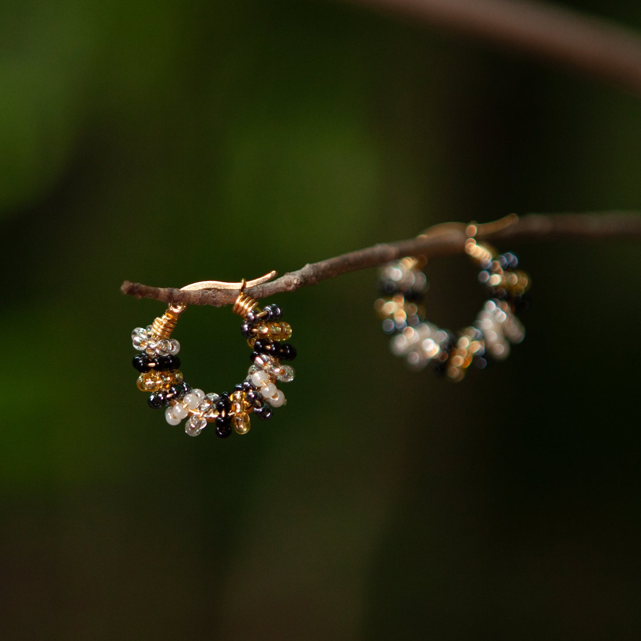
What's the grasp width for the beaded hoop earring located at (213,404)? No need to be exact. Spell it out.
twenty-one millimetres
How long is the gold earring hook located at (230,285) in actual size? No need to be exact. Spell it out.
twelve millimetres
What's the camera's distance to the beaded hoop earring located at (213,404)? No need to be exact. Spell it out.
one hundred twenty-four millimetres
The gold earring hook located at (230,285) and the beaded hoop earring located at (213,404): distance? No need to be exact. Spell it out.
seventeen millimetres
